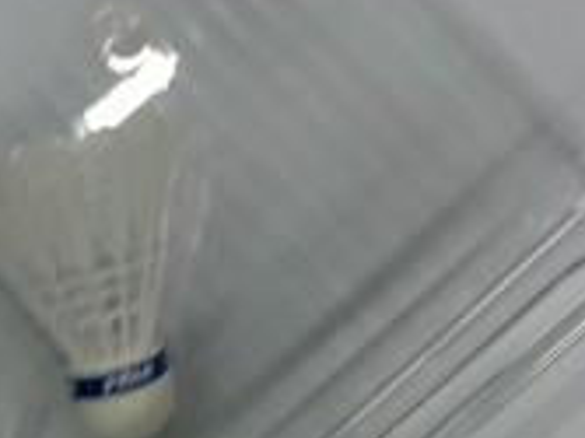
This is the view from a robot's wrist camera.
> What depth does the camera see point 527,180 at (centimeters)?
Approx. 21.6cm.
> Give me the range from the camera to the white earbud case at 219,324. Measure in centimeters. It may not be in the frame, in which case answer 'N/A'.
N/A
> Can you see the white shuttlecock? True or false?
True.
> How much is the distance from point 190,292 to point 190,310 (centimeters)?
Approx. 0.5cm.
